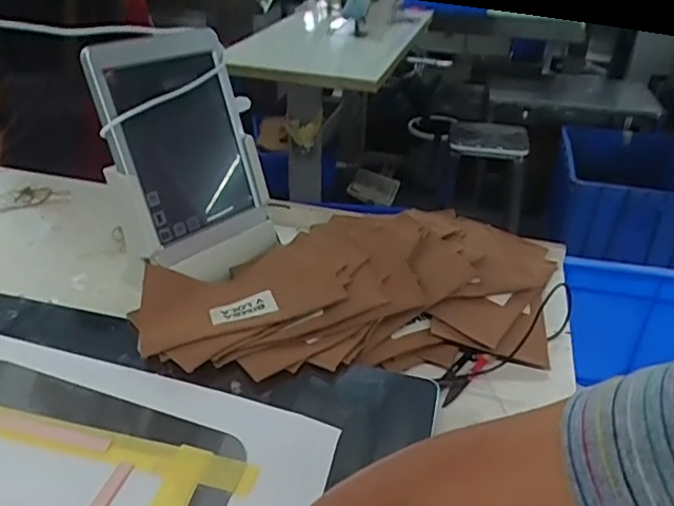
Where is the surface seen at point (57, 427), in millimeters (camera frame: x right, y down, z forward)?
(-204, 127, 433)

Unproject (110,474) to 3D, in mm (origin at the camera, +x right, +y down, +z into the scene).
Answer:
(-153, 149, 400)

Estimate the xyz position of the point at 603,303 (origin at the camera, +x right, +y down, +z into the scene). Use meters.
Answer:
(0.348, 0.065, 0.776)

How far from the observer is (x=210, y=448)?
1.377 feet

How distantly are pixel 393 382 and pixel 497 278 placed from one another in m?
0.169

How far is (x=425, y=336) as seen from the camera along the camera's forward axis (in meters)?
0.536

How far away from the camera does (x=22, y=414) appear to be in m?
0.441

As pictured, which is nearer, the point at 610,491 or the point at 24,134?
the point at 610,491

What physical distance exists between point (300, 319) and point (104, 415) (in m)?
0.173

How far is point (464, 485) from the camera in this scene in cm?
26.7

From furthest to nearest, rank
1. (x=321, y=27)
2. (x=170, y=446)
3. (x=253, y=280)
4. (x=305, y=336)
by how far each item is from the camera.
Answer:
(x=321, y=27)
(x=253, y=280)
(x=305, y=336)
(x=170, y=446)

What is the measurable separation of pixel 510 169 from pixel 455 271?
1826 millimetres

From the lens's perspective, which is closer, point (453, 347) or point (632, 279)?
point (453, 347)

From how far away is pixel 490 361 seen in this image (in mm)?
530

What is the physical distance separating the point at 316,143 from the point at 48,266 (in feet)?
5.188

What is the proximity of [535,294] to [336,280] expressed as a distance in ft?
0.658

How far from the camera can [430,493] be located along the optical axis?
0.901ft

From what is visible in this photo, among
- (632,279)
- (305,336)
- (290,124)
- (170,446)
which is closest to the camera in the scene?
(170,446)

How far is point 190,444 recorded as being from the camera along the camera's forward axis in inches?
16.63

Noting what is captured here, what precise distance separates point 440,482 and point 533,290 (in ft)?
1.147

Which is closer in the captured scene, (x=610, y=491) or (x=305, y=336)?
(x=610, y=491)

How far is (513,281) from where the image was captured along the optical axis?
58.5 cm

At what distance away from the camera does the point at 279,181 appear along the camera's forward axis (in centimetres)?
223.8
